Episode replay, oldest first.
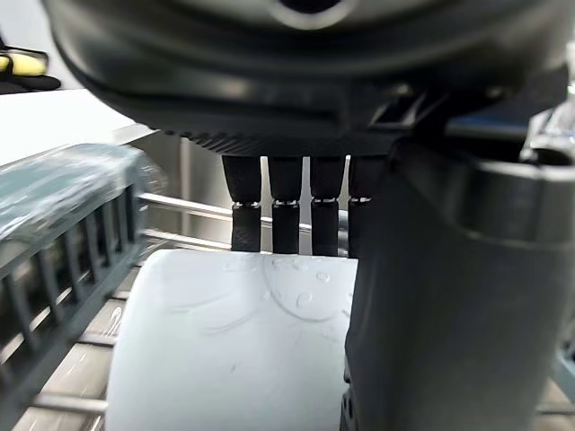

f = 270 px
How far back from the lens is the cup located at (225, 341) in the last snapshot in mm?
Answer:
73 mm
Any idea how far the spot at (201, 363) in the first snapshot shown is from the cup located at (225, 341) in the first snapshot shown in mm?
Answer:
7 mm
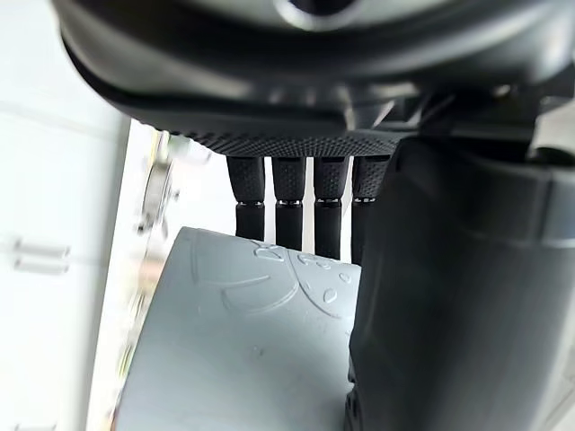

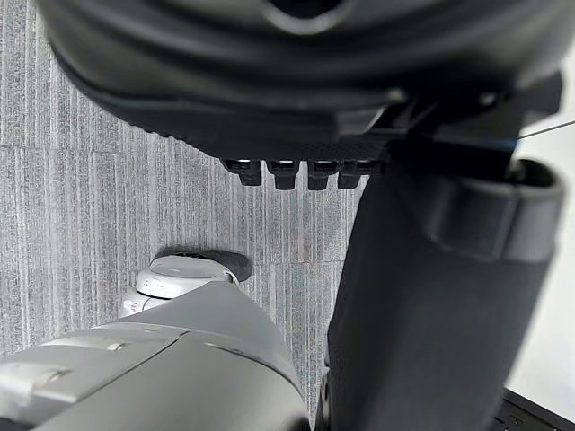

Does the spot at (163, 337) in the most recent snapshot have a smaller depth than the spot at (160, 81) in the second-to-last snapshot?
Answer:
no
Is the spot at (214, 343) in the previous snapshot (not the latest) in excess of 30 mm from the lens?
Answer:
yes
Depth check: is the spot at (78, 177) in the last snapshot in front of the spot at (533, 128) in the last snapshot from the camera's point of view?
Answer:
no
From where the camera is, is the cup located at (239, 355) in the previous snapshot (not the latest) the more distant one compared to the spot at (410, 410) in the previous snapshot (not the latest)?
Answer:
yes
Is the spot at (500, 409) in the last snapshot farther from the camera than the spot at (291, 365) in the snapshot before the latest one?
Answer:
yes
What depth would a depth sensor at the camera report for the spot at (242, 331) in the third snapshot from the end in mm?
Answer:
75 mm
